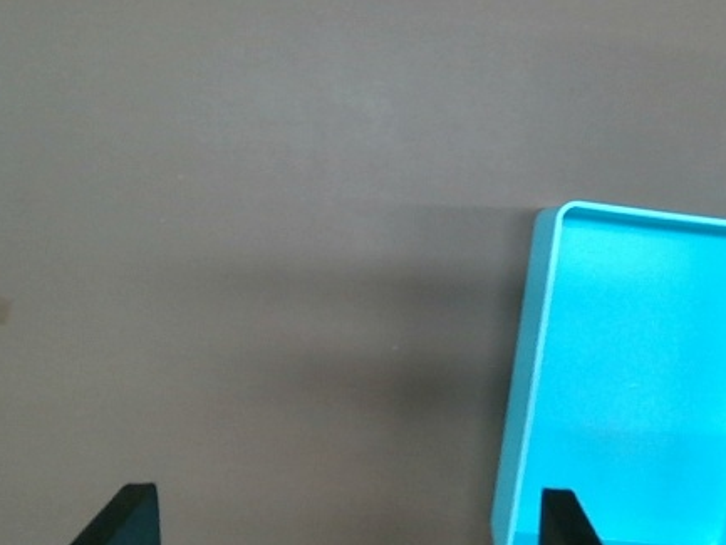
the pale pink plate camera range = can't see any pale pink plate
the spot at 168,508 camera range = 60 cm
cyan bin position in the image = 679,401
depth to the spot at 641,478 = 59 cm
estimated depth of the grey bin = not in the image
